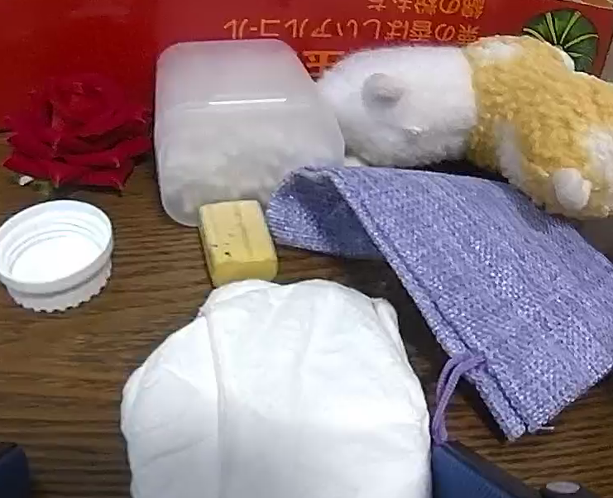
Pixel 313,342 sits 14 cm from the camera.
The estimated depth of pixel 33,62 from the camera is 25 cm.
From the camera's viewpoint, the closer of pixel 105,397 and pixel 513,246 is pixel 105,397.
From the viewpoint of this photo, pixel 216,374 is 13 cm away.
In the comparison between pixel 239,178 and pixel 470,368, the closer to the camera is pixel 470,368.
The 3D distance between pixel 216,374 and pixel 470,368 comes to 7 cm.
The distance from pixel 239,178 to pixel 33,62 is 12 cm.
